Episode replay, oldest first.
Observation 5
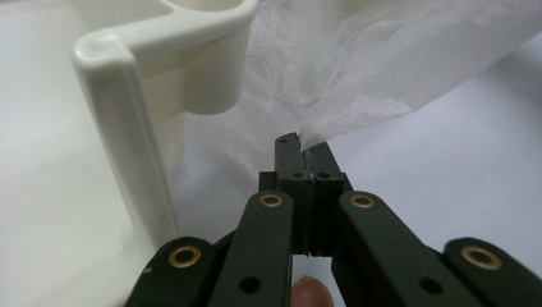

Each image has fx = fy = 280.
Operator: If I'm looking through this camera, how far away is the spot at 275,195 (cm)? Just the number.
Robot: 7.8
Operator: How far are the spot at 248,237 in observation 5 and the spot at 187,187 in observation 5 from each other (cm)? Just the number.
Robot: 6.7
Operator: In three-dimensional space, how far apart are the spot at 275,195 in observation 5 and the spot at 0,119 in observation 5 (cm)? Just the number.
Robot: 12.5
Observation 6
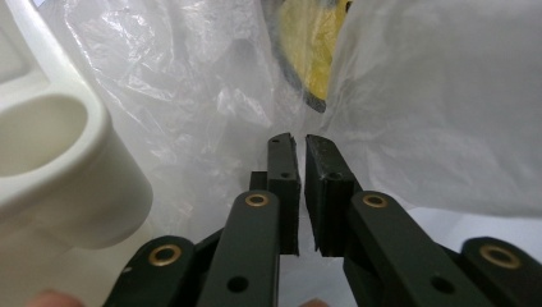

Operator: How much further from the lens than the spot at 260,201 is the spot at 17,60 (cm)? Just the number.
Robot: 9.5
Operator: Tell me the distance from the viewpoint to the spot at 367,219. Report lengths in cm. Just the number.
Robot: 6.6
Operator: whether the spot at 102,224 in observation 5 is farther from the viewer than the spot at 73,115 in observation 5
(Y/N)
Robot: N.
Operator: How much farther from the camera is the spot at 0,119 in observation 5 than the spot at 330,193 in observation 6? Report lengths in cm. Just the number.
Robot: 3.8
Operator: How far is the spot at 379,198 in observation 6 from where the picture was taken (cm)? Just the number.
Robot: 7.5
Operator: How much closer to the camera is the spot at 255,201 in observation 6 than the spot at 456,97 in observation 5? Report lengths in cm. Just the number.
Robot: 10.4
